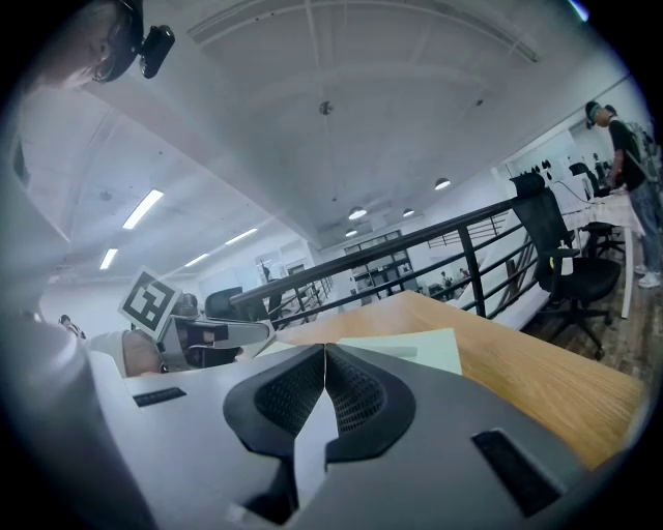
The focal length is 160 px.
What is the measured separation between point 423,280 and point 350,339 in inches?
303.78

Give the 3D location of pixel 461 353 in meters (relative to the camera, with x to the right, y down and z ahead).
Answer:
(0.242, 0.165, 0.216)

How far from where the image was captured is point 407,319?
45.0 cm

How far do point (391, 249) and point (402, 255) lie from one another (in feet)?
24.41

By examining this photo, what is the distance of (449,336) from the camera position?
8.27 inches

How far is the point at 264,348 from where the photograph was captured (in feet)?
1.94

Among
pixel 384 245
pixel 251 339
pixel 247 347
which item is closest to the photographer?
pixel 251 339

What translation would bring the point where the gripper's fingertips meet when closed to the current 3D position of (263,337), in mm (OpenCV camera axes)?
(-90, 54, 100)

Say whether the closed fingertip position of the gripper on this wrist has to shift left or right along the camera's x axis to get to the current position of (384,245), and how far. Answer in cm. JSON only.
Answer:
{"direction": "right", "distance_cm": 29.9}

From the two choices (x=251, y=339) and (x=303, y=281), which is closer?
(x=251, y=339)

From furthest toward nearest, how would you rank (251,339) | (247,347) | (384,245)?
(384,245) > (247,347) > (251,339)

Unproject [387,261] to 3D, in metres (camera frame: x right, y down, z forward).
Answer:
(2.861, -0.158, 7.488)

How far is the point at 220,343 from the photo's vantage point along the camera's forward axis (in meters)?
0.16

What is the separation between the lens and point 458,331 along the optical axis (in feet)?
0.92

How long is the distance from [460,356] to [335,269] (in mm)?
659

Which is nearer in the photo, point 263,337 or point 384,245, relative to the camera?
point 263,337

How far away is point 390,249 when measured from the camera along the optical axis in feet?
2.64

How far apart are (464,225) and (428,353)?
98.7 cm

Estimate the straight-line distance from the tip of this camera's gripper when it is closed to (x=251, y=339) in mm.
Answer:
143

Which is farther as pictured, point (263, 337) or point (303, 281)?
point (303, 281)

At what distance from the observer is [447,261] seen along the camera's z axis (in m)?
0.82

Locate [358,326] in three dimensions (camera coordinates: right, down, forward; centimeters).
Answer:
(10.2, 22.1, 53.0)

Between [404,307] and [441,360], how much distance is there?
0.39 meters

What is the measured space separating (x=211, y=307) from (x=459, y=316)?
1.26 meters

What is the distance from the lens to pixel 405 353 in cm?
23.6

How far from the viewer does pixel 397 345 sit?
0.25 m
